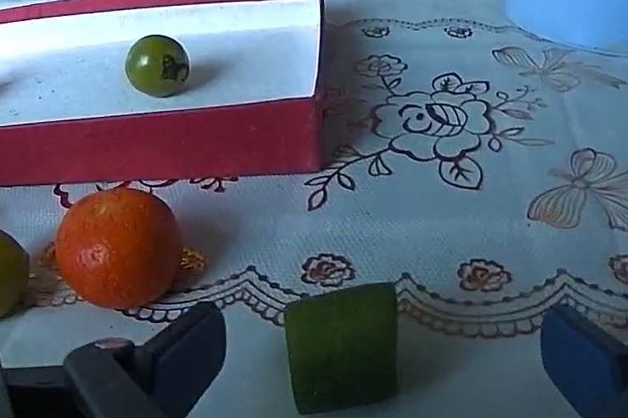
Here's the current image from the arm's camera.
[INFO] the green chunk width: 2.7 cm
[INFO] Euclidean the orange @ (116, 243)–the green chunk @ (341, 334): 7.9 cm
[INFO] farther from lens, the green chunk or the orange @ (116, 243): the orange
